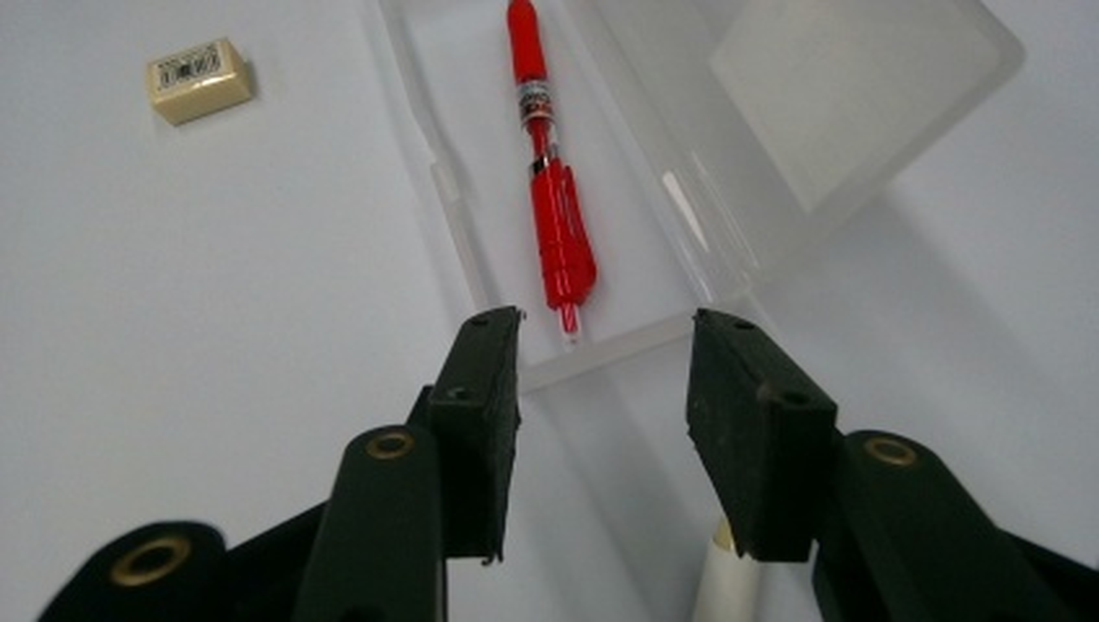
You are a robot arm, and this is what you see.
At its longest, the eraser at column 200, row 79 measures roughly 36 mm.
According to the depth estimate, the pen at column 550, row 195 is 176 mm from the camera.
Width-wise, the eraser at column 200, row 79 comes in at 24 mm.
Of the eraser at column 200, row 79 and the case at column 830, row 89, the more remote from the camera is the eraser.
